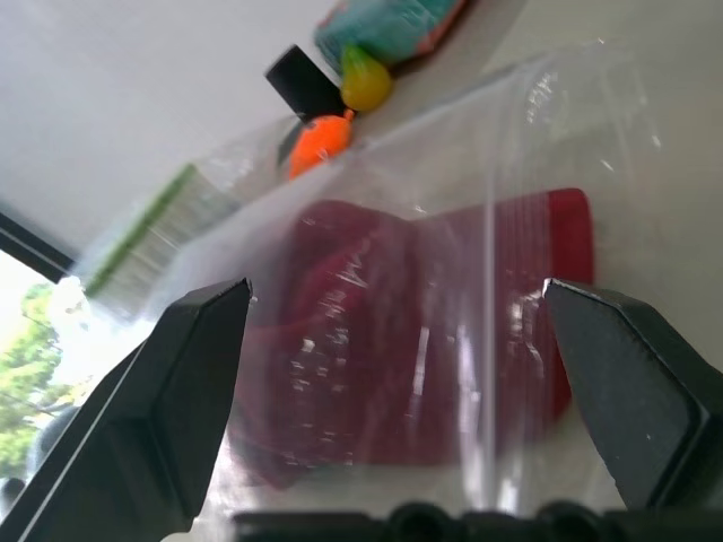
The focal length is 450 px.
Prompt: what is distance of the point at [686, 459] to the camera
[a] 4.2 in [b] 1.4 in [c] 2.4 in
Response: [c]

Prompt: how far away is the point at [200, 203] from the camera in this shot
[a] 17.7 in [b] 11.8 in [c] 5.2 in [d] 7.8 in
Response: [a]

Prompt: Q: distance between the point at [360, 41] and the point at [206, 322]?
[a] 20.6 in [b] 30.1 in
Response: [a]

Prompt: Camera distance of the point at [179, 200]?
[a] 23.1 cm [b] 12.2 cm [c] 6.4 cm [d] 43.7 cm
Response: [d]

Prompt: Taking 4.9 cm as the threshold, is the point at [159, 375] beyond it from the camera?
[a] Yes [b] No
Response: [a]

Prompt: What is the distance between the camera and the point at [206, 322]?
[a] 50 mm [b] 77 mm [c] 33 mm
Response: [b]

